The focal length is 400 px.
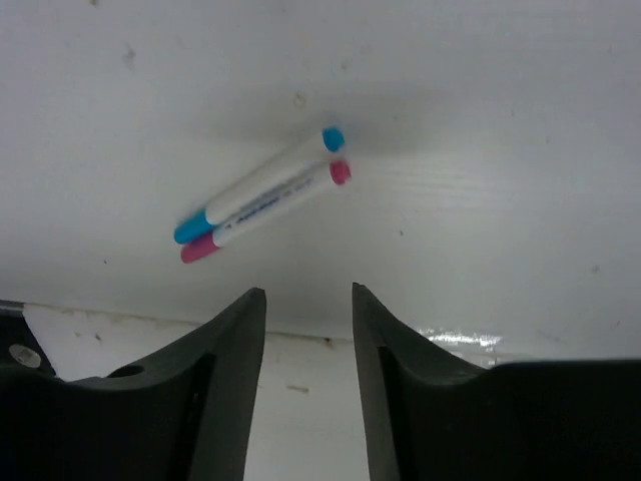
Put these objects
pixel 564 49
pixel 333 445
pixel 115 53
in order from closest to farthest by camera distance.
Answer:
1. pixel 564 49
2. pixel 115 53
3. pixel 333 445

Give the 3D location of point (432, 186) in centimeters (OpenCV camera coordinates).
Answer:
(5.6, -2.9, 20.3)

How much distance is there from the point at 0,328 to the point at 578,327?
0.438 m

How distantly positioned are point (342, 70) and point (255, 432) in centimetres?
30.6

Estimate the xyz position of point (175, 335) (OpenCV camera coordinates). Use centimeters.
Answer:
(-11.2, 7.0, 30.2)

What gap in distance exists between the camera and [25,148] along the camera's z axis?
239 mm

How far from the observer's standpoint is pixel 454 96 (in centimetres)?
17.8

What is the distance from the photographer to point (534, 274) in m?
0.218

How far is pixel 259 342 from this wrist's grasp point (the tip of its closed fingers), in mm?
26

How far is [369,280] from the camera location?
0.791 ft

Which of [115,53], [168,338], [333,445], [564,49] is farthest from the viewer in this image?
[333,445]

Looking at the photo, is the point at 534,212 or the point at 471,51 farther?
the point at 534,212

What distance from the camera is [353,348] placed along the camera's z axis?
0.273 meters

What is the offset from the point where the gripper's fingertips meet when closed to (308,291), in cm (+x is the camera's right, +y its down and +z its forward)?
(-0.3, 1.1, 10.5)

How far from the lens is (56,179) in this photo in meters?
0.246

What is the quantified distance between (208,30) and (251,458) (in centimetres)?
35.9

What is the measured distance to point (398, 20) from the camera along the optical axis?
6.57 inches

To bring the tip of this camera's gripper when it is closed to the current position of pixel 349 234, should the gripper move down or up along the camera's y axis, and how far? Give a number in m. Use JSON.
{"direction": "up", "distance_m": 0.024}

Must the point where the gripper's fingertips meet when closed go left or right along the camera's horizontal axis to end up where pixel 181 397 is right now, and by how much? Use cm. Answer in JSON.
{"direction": "left", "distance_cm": 1.7}

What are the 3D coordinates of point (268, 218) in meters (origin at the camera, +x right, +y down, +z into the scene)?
(-0.031, -0.014, 0.229)

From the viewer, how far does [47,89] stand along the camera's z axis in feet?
0.706

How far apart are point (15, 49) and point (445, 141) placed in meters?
0.227

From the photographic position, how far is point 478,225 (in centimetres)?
20.9

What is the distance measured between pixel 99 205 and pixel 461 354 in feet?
0.829

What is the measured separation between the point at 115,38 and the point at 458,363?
214 mm

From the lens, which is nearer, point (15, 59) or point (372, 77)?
point (372, 77)

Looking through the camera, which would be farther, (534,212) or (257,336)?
(534,212)
